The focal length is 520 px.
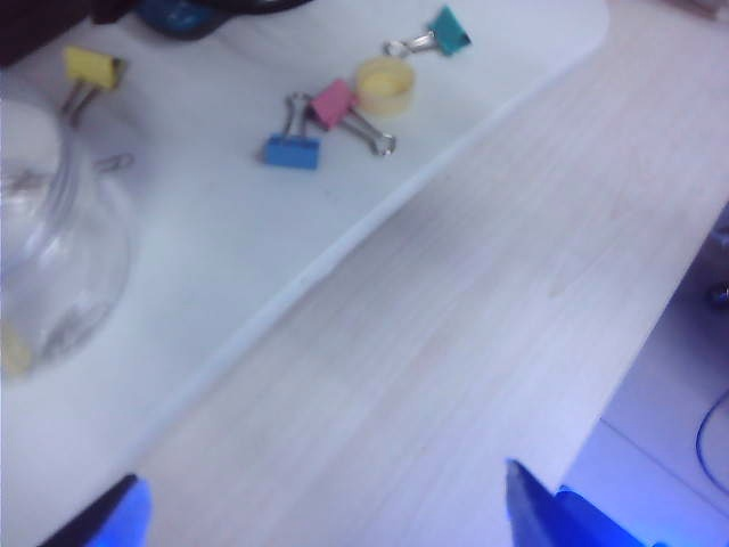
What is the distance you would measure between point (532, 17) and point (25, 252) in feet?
1.028

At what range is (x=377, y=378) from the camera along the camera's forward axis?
0.276 meters

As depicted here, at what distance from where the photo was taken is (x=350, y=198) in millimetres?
256

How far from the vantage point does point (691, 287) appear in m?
1.198

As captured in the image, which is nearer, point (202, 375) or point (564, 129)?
point (202, 375)

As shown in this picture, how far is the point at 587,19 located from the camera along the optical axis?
33.8 cm

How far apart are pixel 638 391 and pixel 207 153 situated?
107.0 centimetres

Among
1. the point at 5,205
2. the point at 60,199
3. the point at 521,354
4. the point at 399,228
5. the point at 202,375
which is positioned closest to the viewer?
the point at 60,199

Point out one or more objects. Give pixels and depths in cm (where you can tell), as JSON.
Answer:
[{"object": "blue clip", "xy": [292, 152], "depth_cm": 25.6}, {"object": "round transparent plastic box", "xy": [51, 263]}, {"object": "pink clip", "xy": [335, 103], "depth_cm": 27.2}]

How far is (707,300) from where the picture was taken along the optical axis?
118.3 centimetres

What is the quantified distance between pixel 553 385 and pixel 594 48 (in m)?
0.214

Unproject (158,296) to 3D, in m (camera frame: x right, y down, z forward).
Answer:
(-0.093, 0.009, 0.223)

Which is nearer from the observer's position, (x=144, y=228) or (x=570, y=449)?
(x=144, y=228)

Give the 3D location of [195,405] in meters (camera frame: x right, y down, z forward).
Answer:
(-0.090, 0.065, 0.260)

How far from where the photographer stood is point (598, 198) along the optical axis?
0.346 meters

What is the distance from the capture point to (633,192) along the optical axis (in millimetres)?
352

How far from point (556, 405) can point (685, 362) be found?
3.318ft

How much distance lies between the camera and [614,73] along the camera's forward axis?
1.326ft
